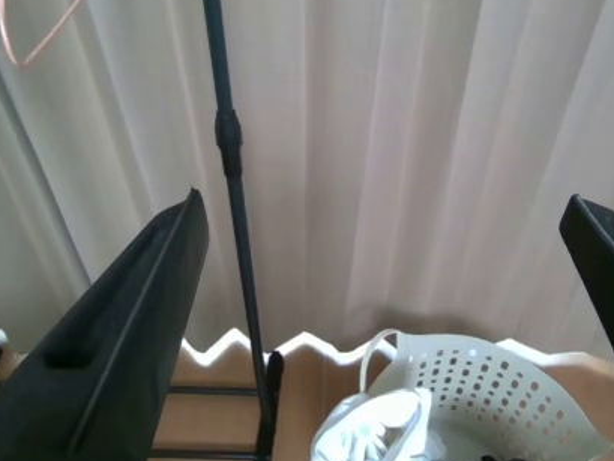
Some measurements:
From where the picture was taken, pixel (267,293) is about 120 centimeters away.
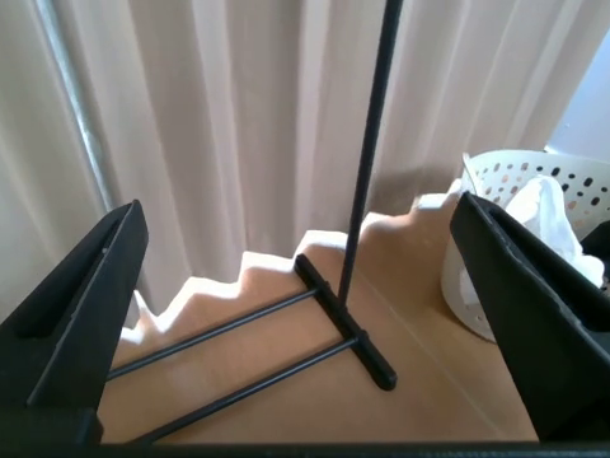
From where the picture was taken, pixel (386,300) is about 110 centimeters away.
